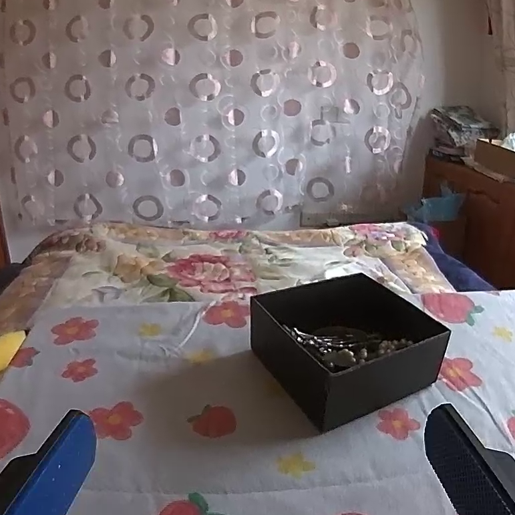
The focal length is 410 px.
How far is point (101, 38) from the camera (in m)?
1.622
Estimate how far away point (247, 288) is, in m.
1.101
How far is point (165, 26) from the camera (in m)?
1.656
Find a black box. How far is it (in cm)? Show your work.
Position in the image: (353, 300)
Edge pixels: (270, 372), (418, 308)
Apparent size = sqrt((418 - 270)^2 + (372 - 308)^2) = 161 px
Physical size ≈ 14.3 cm
Depth = focal length * physical size / apparent size = 410 * 14.3 / 161 = 36.4 cm
